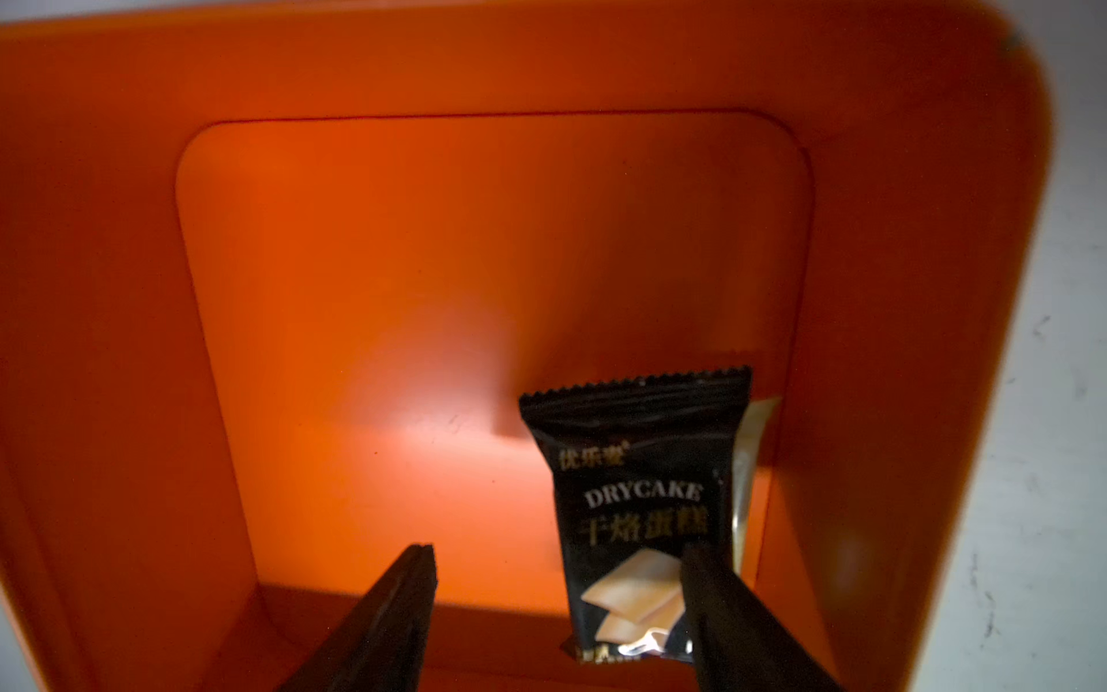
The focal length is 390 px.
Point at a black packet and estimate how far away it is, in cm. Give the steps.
Pixel: (636, 440)
Edge pixels: (634, 379), (660, 656)
Apparent size = √((660 - 634)² + (656 - 379)²) = 278 px
Real size ≈ 8.6 cm
Distance from the camera = focal length × real size / apparent size = 390 × 8.6 / 278 = 12.1 cm
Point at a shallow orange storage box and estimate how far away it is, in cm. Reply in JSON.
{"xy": [351, 219], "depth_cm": 11.3}
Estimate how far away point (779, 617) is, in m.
0.11
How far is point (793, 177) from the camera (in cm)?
10.0
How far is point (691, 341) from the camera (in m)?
0.11
